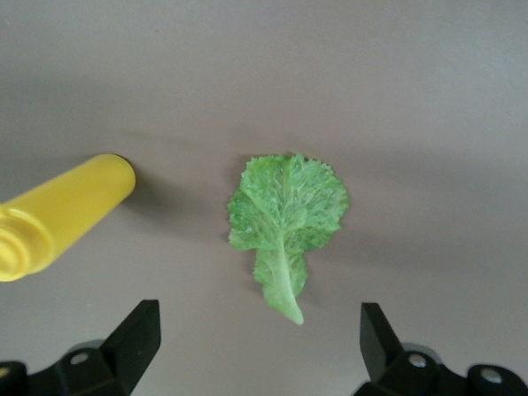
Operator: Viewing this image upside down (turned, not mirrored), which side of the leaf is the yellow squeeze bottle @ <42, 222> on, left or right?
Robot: Right.
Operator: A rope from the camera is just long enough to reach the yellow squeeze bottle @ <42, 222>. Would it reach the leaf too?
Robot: No.
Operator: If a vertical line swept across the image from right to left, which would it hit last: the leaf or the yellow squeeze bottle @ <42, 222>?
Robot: The yellow squeeze bottle.
